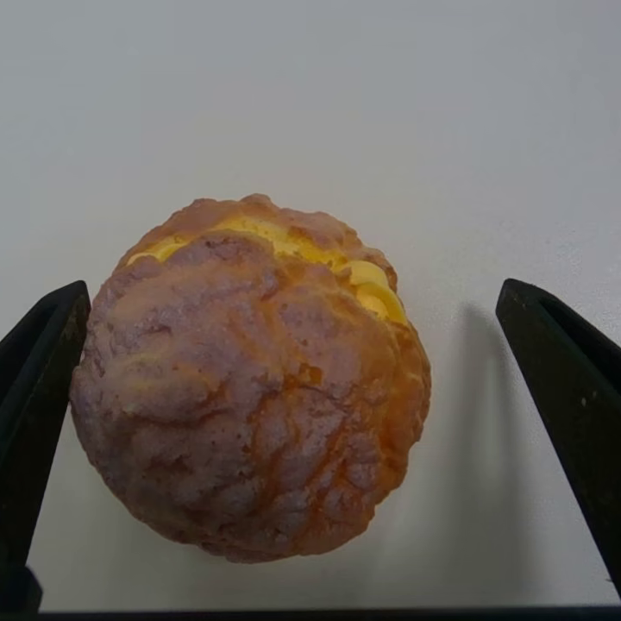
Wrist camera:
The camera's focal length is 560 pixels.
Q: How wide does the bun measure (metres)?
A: roughly 0.062 metres
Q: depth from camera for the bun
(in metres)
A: roughly 0.084 metres
